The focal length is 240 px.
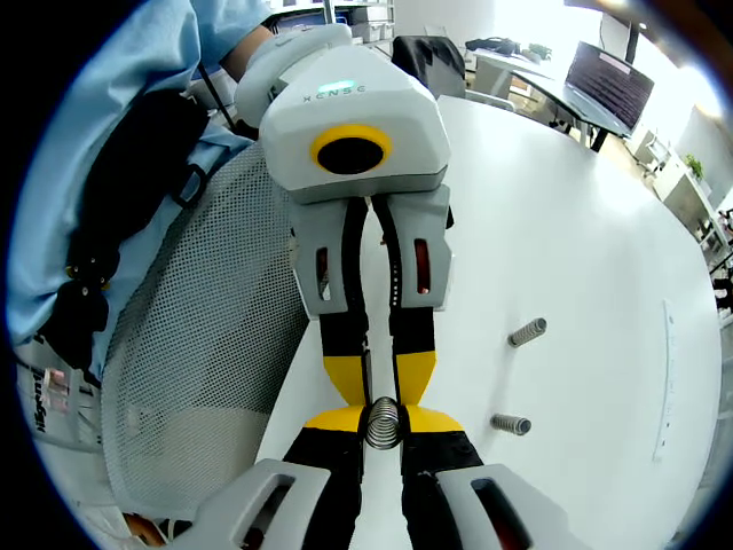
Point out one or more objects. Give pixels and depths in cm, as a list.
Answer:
- thin metal pin (367, 369): 12.4 cm

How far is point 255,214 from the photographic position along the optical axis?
222 mm

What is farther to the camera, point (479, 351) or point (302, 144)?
point (479, 351)

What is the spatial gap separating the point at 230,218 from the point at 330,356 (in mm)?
179

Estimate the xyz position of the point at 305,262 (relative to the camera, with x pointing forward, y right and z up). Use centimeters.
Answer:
(12.0, -3.8, 1.5)

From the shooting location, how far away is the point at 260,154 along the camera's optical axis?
0.191 m

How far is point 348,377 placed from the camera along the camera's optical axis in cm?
12.1

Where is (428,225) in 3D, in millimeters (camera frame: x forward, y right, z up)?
(113, 24, 32)

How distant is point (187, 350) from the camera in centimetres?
18.3

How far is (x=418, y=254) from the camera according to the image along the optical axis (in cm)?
11.6

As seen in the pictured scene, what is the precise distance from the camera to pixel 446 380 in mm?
217

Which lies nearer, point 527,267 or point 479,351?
point 479,351

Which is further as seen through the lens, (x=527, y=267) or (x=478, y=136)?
(x=478, y=136)

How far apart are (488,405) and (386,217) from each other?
199mm

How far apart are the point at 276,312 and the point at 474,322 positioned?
0.732 ft

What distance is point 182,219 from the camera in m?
0.157

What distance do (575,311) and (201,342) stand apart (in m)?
0.430

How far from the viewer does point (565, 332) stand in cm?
22.1
